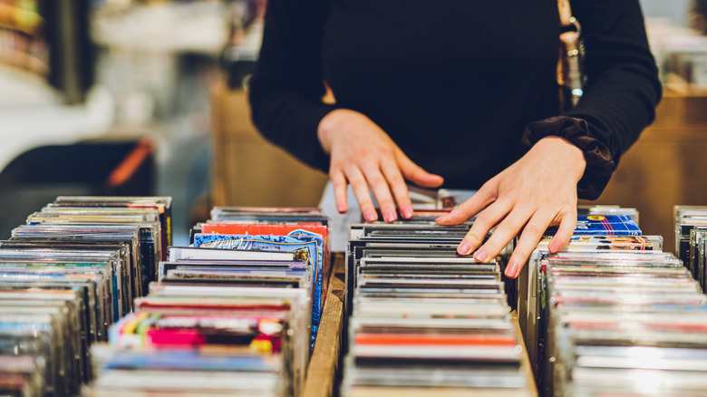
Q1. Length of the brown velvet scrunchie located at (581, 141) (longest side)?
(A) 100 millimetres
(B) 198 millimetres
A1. A

